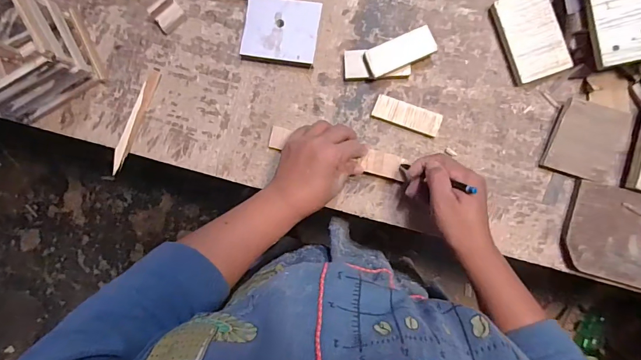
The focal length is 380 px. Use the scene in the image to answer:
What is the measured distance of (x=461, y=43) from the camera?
1.596 feet

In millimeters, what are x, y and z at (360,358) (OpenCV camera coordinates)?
(27, 122, 260)

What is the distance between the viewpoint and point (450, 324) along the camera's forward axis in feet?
0.986

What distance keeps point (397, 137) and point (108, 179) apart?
114.8 centimetres

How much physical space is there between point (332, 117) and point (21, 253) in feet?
4.625

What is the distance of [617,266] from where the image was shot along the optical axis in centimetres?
45.7

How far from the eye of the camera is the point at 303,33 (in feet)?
1.595

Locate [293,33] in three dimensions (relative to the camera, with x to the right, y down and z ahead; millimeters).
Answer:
(-36, -193, 488)

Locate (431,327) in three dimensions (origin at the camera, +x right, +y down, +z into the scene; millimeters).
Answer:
(83, 111, 287)

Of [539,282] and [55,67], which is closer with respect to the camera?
[55,67]

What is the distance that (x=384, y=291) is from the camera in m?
0.329

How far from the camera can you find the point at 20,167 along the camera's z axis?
50.89 inches

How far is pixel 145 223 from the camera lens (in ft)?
4.105

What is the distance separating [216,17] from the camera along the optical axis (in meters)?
0.514

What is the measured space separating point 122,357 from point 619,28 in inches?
22.74

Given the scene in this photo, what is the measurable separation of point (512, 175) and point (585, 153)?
85 millimetres

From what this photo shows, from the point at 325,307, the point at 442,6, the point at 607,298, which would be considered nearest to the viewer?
the point at 325,307

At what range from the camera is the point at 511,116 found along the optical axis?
1.576ft

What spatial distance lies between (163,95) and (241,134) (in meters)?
0.124

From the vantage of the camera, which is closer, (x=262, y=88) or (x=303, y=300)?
(x=303, y=300)

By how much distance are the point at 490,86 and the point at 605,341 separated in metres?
0.969

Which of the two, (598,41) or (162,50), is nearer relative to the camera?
(598,41)

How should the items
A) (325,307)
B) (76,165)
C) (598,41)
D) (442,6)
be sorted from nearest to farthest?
(325,307), (598,41), (442,6), (76,165)
